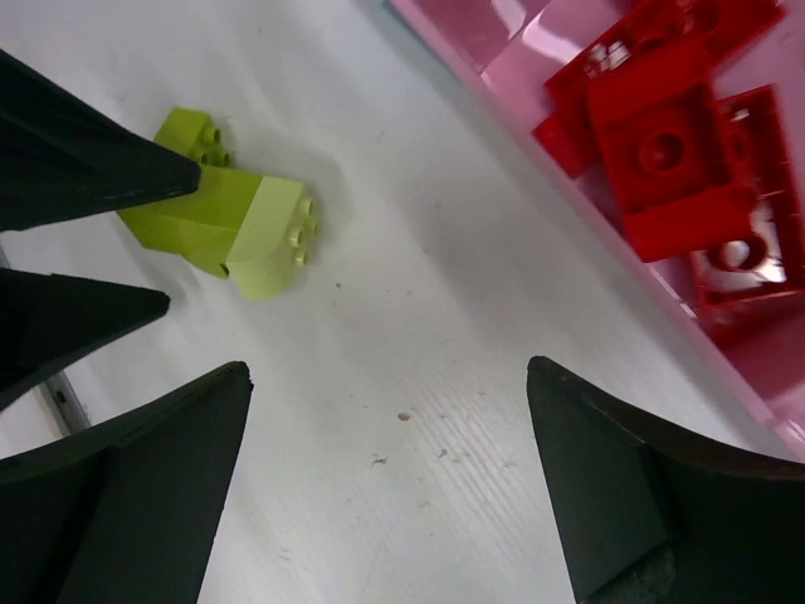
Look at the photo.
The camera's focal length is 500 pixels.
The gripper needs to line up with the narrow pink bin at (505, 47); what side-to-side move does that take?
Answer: 1.8 in to the right
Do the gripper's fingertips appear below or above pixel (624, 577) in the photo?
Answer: above
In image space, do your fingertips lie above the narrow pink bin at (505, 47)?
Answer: no
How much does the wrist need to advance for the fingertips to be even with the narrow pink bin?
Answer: 4.8 in
